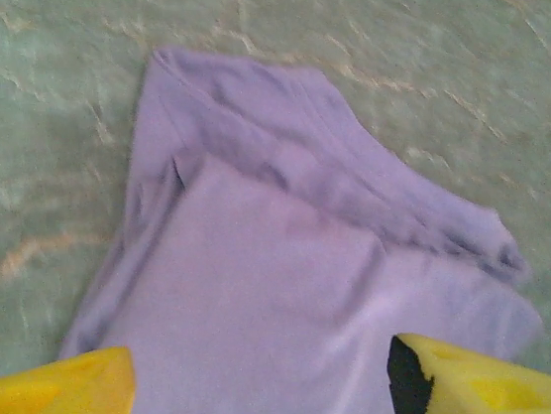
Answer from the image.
Which of the point at x=435, y=53 or the cloth at x=270, y=300 is the shorter distance from the camera? The cloth at x=270, y=300
Which of the point at x=327, y=326 or the point at x=461, y=351 is the shorter distance from the camera? The point at x=461, y=351
Which of the point at x=429, y=152 or the point at x=167, y=333 is the shorter distance from the camera? The point at x=167, y=333
Which of the point at x=383, y=400 or the point at x=454, y=115 is the shorter distance from the camera? The point at x=383, y=400
Length of the straight line joining the cloth at x=270, y=300 and the point at x=461, y=351? 11.0 centimeters
In the actual world, the point at x=383, y=400 is how far from the point at x=454, y=115? 17.7 centimeters
